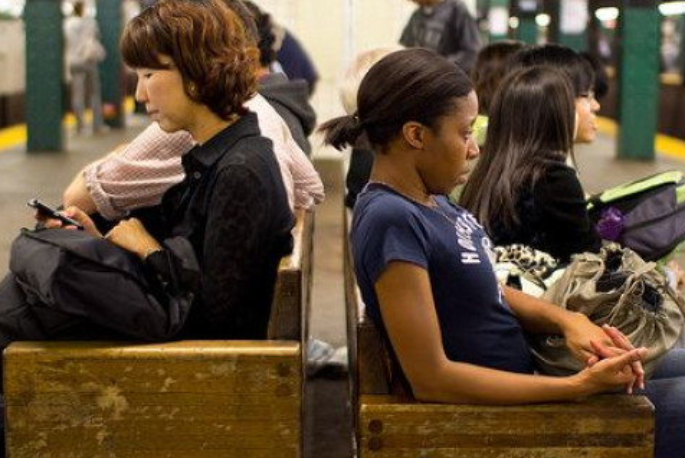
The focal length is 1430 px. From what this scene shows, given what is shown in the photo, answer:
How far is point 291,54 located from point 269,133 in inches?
148

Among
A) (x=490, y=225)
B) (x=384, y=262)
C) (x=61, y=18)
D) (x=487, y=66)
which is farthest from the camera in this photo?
(x=61, y=18)

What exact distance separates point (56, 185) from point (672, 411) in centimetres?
999

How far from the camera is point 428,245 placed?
261 cm

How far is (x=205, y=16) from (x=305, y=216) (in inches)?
52.0

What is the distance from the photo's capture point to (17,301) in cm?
284

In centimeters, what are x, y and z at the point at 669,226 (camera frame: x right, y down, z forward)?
(81, -1, 352)

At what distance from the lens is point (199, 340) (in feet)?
9.42

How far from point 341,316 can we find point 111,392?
3.70 metres

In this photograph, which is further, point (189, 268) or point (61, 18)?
point (61, 18)

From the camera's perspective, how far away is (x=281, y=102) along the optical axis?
15.2ft

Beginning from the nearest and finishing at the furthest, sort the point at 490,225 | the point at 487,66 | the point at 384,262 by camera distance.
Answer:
the point at 384,262 → the point at 490,225 → the point at 487,66

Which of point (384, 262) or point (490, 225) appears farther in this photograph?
point (490, 225)

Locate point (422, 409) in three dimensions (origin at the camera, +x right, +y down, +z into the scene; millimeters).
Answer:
(147, 332, 2630)

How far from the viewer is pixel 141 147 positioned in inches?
132

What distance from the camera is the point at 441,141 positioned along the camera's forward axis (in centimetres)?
270

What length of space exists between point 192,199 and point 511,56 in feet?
4.53

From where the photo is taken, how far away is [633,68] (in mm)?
14792

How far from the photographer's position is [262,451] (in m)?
2.77

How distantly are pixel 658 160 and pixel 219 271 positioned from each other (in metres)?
13.0

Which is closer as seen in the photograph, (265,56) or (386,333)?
(386,333)

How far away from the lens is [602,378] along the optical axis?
103 inches

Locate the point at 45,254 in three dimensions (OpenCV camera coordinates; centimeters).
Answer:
(-56, 5, 270)
